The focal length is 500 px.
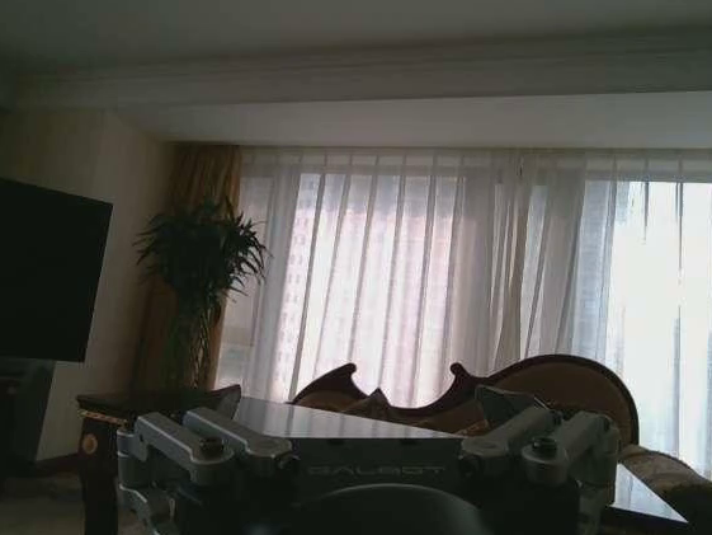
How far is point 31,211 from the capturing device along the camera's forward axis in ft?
8.46

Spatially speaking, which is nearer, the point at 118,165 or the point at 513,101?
the point at 513,101

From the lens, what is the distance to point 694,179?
291.7cm

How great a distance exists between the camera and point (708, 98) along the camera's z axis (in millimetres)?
2190

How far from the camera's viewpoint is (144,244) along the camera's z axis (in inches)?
134.99

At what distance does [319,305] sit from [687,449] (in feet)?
7.32

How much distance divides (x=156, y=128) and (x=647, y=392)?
340.6 centimetres

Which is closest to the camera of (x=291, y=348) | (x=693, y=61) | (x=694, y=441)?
(x=693, y=61)

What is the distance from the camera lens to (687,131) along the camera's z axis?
255.5 centimetres

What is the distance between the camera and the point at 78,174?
2.98 m

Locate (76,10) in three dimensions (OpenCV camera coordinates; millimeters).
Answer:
(-1374, -1263, 2401)

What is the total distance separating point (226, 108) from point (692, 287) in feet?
9.19

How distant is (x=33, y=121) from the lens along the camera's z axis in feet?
10.35

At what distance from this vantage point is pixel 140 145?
3.31m

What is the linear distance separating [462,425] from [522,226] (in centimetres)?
135.1

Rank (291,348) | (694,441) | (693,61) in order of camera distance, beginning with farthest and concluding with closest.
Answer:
1. (291,348)
2. (694,441)
3. (693,61)

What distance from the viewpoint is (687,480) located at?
4.803 ft

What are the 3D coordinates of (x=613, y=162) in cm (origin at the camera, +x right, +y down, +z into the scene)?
(154.7, -63.3, 305.3)

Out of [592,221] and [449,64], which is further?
[592,221]

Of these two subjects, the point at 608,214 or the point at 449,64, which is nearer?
the point at 449,64

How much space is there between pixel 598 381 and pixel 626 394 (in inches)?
4.80

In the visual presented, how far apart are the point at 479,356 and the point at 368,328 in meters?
0.71

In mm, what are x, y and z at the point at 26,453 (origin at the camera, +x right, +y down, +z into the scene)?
(-1896, 1066, 2729)
